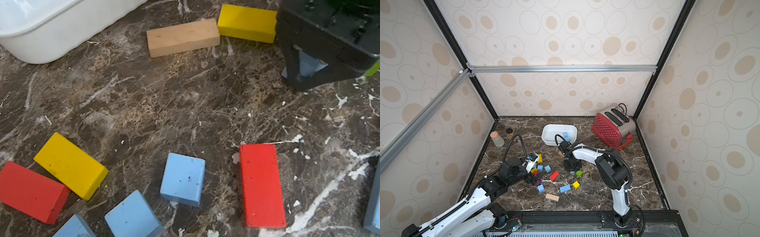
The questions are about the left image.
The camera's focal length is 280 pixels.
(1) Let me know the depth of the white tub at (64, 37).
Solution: 0.277 m
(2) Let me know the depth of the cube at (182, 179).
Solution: 0.217 m
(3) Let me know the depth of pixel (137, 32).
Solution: 0.313 m
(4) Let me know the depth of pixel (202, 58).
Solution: 0.294 m
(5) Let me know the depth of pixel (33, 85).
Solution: 0.292 m
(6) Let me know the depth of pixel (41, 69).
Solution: 0.300 m
